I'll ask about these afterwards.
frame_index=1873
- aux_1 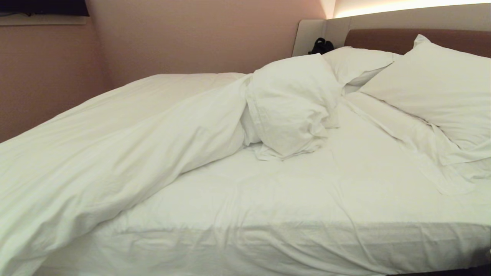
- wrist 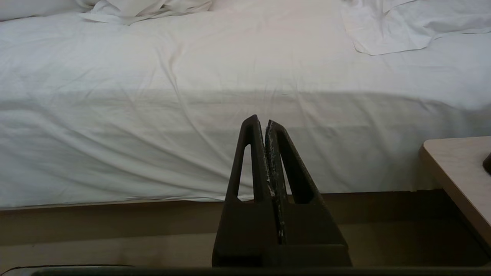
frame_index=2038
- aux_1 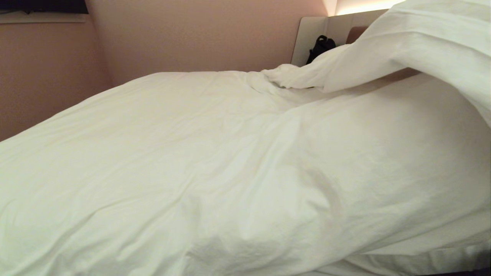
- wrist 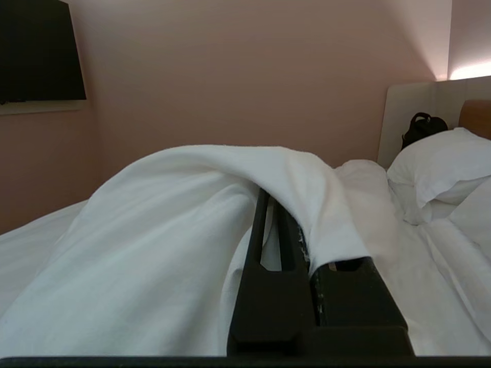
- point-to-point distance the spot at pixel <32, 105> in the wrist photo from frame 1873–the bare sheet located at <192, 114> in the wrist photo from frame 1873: 23 cm
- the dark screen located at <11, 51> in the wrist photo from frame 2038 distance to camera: 222 cm
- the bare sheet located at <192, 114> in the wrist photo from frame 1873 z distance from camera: 37 cm
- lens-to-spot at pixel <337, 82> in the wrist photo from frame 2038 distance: 231 cm
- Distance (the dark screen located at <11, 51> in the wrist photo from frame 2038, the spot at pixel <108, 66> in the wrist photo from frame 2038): 60 cm
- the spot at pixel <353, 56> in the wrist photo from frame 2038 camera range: 223 cm
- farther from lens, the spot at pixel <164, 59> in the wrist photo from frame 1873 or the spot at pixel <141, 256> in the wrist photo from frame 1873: the spot at pixel <141, 256> in the wrist photo from frame 1873
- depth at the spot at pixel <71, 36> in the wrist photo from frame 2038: 263 cm
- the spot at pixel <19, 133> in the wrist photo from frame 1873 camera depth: 38 cm
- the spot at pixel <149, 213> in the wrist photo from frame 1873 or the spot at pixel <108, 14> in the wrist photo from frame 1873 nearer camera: the spot at pixel <108, 14> in the wrist photo from frame 1873
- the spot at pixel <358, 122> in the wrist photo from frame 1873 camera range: 38 cm
